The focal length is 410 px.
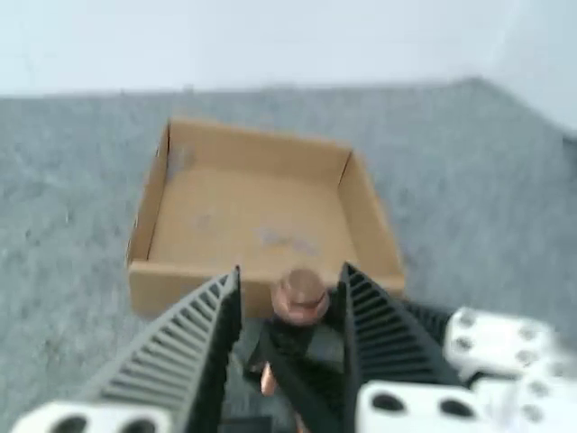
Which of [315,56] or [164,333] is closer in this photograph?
[164,333]

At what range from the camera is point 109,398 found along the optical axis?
7.6 cm

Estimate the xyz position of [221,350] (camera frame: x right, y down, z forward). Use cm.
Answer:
(-1.6, 3.3, 10.3)

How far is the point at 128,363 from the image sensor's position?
3.42 inches

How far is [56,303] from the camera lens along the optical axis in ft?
0.766

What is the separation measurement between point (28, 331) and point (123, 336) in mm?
48

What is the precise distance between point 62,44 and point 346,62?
1.100 feet

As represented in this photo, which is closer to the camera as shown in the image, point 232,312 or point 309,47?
point 232,312

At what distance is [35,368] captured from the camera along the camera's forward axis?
0.669 feet

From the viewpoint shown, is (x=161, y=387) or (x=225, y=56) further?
(x=225, y=56)

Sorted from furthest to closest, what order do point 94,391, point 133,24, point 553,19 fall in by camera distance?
1. point 553,19
2. point 133,24
3. point 94,391

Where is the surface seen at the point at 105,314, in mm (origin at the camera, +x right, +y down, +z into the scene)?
(-103, 54, 233)

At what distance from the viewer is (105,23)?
0.377 meters

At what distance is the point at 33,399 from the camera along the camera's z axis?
0.196 m

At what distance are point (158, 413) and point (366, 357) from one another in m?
0.040

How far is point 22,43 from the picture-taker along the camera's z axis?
0.358m

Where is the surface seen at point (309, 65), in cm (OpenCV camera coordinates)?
(3.0, -19.6, 51.9)

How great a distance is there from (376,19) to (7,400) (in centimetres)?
52.9

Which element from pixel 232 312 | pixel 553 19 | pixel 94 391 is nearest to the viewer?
pixel 94 391

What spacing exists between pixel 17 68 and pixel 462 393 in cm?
44.1

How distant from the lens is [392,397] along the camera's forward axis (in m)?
0.071

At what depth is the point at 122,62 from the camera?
16.18 inches

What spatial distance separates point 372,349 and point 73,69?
42.0 centimetres
